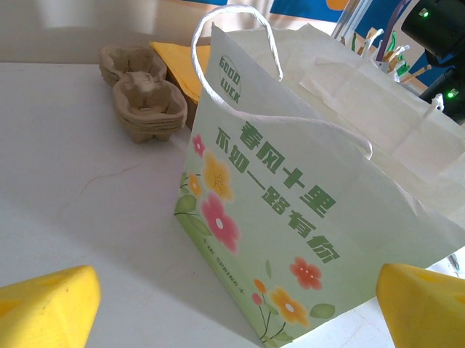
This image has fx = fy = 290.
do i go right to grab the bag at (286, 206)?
yes
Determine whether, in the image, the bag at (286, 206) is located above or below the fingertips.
above
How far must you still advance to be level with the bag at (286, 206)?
about 109 mm
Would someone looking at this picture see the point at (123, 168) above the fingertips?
yes
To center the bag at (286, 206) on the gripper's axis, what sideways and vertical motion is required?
right 37 mm, down 41 mm
